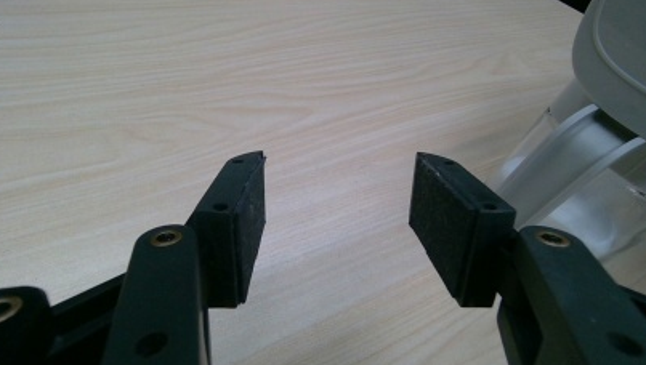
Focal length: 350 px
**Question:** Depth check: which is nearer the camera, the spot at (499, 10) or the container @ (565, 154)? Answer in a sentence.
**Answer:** Checking the spot at (499, 10) against the container @ (565, 154), the one with less depth is the container @ (565, 154).

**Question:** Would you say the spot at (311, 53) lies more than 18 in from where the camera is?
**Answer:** no

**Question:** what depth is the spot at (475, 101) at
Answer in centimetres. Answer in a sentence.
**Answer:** The depth of the spot at (475, 101) is 29.8 cm.

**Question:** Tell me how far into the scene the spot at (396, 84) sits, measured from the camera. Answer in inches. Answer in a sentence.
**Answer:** Measured from the camera, the spot at (396, 84) is 11.5 in away.

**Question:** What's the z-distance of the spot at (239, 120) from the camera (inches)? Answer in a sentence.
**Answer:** From the lens, the spot at (239, 120) is about 9.0 in away.

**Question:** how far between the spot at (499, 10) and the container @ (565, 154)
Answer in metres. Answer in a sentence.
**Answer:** Measured point to point, the spot at (499, 10) and the container @ (565, 154) are 0.410 m apart.

